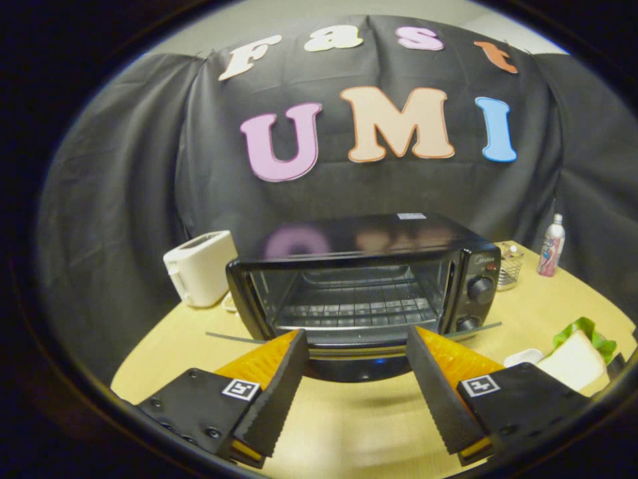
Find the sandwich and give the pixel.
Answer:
[573,359]

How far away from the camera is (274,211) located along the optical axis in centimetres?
77.8

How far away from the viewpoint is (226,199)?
0.79 m

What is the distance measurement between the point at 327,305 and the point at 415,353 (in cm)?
27.0

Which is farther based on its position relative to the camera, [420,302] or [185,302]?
[185,302]

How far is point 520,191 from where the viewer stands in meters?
0.55

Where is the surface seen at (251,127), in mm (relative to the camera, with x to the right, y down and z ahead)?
(-273, -470, 682)

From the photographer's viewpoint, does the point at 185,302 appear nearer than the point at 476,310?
No

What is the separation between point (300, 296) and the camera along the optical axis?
399 millimetres

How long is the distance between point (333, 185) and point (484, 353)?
669 mm

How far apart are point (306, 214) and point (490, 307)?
64.6 cm

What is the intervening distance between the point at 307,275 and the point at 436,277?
0.27 meters

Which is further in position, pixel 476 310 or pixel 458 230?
pixel 458 230

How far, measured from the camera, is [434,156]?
0.59 metres

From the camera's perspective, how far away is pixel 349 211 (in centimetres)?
72.9

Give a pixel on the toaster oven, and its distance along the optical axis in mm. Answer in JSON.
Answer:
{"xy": [363, 279], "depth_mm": 438}

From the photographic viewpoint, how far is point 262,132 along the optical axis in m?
0.68

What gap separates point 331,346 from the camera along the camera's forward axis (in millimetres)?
280

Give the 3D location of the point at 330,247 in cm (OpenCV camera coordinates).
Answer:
(1.4, 1.0, 26.0)
